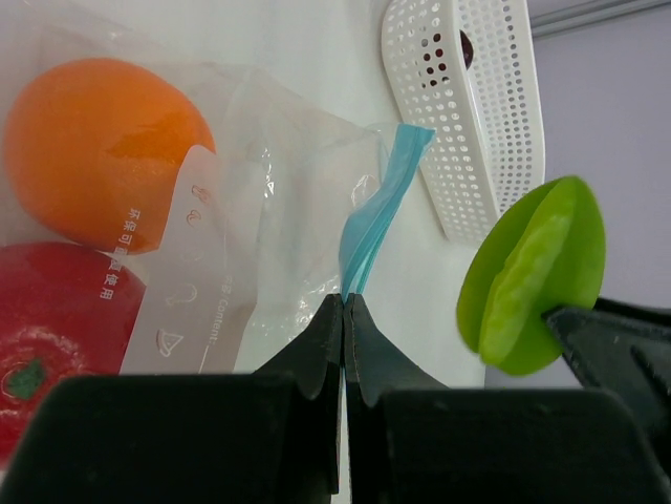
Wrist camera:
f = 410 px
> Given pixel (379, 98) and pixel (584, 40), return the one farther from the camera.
pixel (584, 40)
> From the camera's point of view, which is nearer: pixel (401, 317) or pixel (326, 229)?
pixel (326, 229)
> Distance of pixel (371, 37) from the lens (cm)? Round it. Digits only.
38
